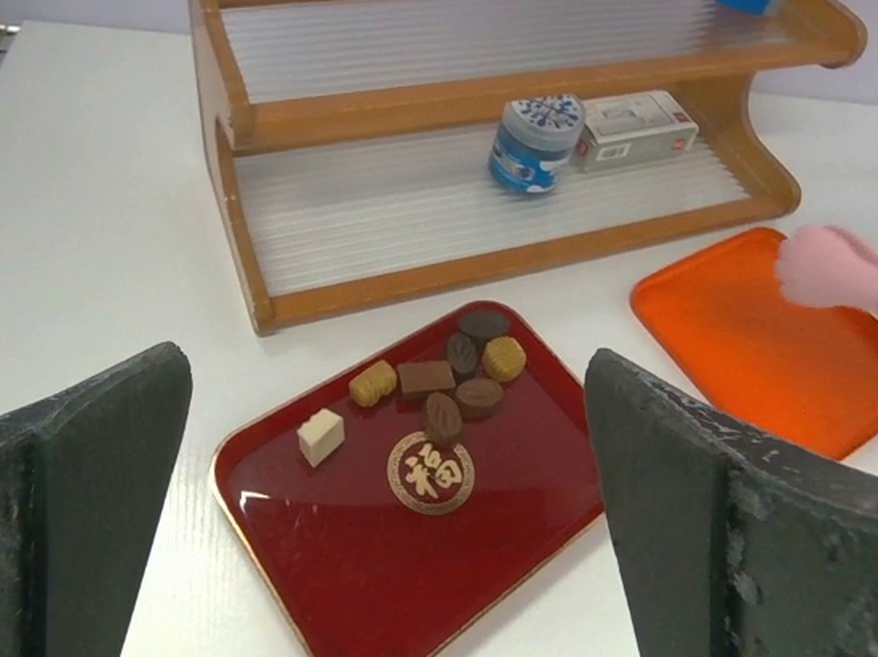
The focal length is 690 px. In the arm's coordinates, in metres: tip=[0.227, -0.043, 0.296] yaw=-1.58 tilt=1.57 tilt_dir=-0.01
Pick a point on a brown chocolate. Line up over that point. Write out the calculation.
Brown chocolate: at (440, 408)
Where the gripper would land: (314, 643)
Offset right in the picture ≈ 0.067 m
Offset up in the picture ≈ 0.140 m
Picture right, in the arm's axes = (cos(yaw), sin(yaw)) = (cos(-1.58), sin(-1.58)) = (-0.009, -1.000)
Picture up, in the arm's axes = (-sin(yaw), cos(yaw)) = (1.000, -0.009)
Move = offset right · picture right + offset up · picture up = 0.067 · (-0.009, -1.000) + 0.140 · (1.000, -0.009) = (0.139, -0.068) m
Goal = tip + move = (0.227, -0.043) + (0.139, -0.068) = (0.366, -0.111) m
Length of the move = √(0.139² + (-0.068)²) = 0.155 m
Lined up already (within 0.02 m)? 0.155 ≥ 0.02, so no
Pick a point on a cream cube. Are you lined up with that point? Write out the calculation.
Cream cube: at (322, 429)
Where the gripper would land: (314, 643)
Offset right in the picture ≈ -0.008 m
Offset up in the picture ≈ 0.114 m
Picture right, in the arm's axes = (cos(yaw), sin(yaw)) = (cos(-1.58), sin(-1.58)) = (-0.009, -1.000)
Picture up, in the arm's axes = (-sin(yaw), cos(yaw)) = (1.000, -0.009)
Move = offset right · picture right + offset up · picture up = -0.008 · (-0.009, -1.000) + 0.114 · (1.000, -0.009) = (0.114, 0.007) m
Goal = tip + move = (0.227, -0.043) + (0.114, 0.007) = (0.341, -0.036) m
Length of the move = √(0.114² + 0.007²) = 0.114 m
Lined up (within 0.02 m)? 0.114 ≥ 0.02, so no
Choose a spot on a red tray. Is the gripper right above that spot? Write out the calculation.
Red tray: at (383, 573)
Where the gripper would land: (314, 643)
Offset right in the picture ≈ 0.036 m
Offset up in the picture ≈ 0.039 m
Picture right, in the arm's axes = (cos(yaw), sin(yaw)) = (cos(-1.58), sin(-1.58)) = (-0.009, -1.000)
Picture up, in the arm's axes = (-sin(yaw), cos(yaw)) = (1.000, -0.009)
Move = offset right · picture right + offset up · picture up = 0.036 · (-0.009, -1.000) + 0.039 · (1.000, -0.009) = (0.039, -0.036) m
Goal = tip + move = (0.227, -0.043) + (0.039, -0.036) = (0.266, -0.079) m
Length of the move = √(0.039² + (-0.036)²) = 0.053 m
Lined up (within 0.02 m)? 0.053 ≥ 0.02, so no
